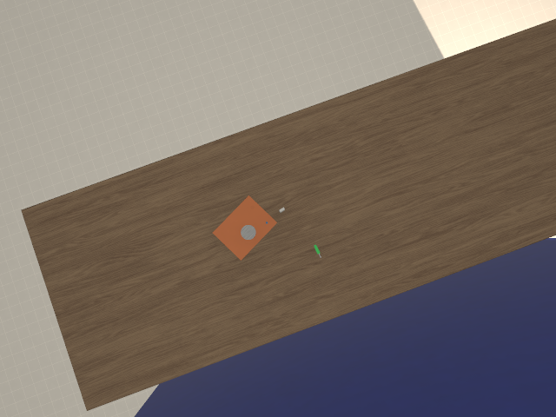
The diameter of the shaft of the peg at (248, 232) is 5 cm.
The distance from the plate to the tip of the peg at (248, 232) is 1 cm.
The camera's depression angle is 86°.
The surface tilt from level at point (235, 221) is 0°.
